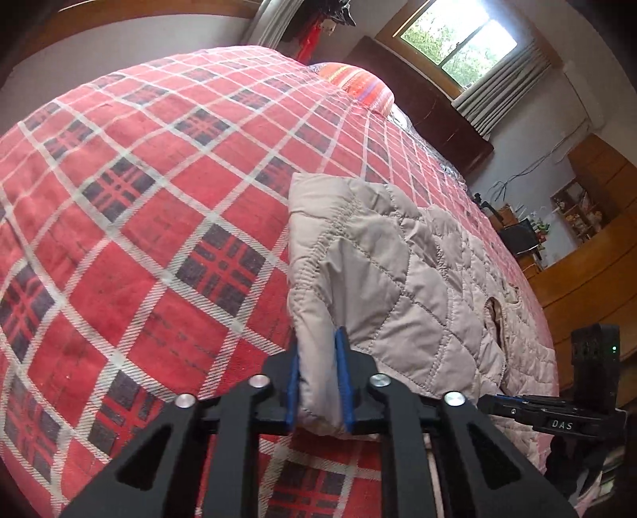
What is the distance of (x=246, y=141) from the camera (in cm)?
16.9

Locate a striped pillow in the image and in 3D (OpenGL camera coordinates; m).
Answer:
(358, 83), at (0.190, 0.872, -0.884)

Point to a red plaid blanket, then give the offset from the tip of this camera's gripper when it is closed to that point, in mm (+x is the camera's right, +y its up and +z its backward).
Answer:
(139, 199), offset (-99, 74, 27)

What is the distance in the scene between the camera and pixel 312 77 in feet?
1.21

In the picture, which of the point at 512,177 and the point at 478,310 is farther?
the point at 512,177

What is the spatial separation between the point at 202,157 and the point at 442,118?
238.5cm

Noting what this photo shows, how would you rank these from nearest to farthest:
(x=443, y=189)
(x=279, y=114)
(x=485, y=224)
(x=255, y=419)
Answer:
(x=255, y=419)
(x=279, y=114)
(x=443, y=189)
(x=485, y=224)

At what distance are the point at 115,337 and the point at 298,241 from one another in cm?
10.4

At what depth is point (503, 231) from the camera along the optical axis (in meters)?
1.77

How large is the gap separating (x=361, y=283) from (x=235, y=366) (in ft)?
0.26

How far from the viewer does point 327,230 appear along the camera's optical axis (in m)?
0.14

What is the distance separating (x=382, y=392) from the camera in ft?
0.23

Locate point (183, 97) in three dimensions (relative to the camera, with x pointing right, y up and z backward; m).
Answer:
(-0.124, 0.158, -0.156)

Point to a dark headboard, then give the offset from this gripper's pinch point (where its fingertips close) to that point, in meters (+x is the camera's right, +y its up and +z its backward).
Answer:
(421, 107), offset (0.945, 1.507, -1.570)

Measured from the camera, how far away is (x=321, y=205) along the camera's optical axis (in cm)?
14.9

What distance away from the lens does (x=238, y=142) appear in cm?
16.4

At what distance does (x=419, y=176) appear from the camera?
1.119 feet

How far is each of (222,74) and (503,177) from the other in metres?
2.74

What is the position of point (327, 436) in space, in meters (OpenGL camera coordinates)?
(0.005, -0.084, -0.100)

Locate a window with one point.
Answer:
(457,36)

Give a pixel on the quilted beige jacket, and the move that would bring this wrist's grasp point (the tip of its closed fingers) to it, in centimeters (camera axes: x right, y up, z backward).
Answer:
(398,279), offset (5.1, 2.8, -1.8)

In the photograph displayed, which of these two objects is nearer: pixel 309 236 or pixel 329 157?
pixel 309 236
